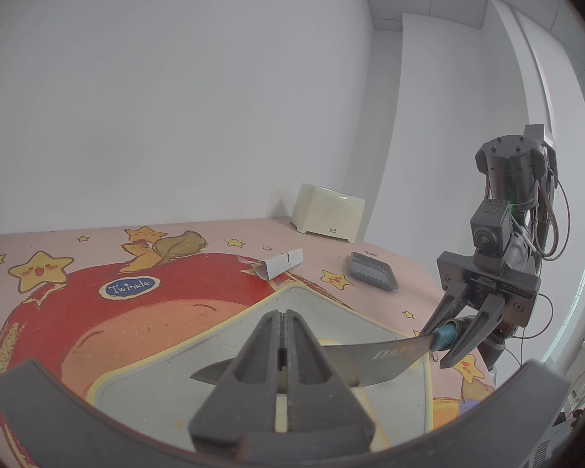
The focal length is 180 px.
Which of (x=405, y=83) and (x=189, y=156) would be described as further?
(x=405, y=83)

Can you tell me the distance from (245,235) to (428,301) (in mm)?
424

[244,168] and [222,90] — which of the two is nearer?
[222,90]

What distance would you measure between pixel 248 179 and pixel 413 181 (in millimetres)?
1216

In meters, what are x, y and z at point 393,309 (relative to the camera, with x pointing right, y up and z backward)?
(0.162, -0.121, -0.262)

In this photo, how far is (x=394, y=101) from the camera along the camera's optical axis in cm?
112.0

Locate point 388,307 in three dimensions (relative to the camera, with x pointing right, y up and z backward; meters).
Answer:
(0.154, -0.119, -0.266)

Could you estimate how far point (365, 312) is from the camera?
24.1 cm

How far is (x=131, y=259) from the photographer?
18.1cm

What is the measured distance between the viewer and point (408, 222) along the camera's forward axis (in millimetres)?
1215

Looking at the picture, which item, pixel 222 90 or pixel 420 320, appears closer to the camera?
pixel 420 320

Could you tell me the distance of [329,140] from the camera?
930 millimetres

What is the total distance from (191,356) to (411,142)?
5.151 ft

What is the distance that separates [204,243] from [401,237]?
4.439 ft

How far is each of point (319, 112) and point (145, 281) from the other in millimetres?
895

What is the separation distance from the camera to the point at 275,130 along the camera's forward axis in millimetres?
530

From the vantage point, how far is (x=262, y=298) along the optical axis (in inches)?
8.33

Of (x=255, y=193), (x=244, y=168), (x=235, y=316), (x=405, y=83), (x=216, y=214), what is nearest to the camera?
(x=235, y=316)

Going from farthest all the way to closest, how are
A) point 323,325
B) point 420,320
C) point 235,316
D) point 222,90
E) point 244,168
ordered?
point 244,168 > point 222,90 > point 420,320 > point 323,325 > point 235,316

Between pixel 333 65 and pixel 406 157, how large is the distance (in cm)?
82.0

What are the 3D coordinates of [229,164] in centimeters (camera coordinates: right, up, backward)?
(-16.0, 17.6, -42.6)

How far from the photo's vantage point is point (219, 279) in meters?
0.219

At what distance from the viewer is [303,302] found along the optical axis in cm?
22.2
